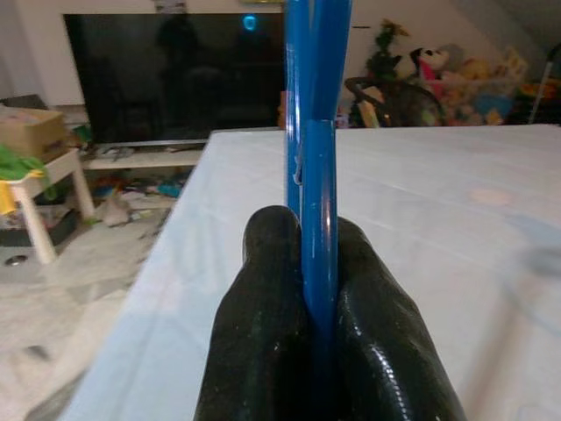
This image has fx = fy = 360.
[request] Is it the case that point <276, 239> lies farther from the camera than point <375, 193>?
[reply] nope
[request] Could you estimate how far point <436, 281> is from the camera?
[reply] roughly 0.287 metres
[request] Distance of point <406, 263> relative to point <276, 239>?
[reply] roughly 0.260 metres
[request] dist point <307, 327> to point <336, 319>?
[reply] roughly 0.006 metres
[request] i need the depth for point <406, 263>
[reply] roughly 0.309 metres
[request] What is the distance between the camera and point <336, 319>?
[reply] roughly 0.065 metres
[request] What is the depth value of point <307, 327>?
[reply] roughly 0.062 metres
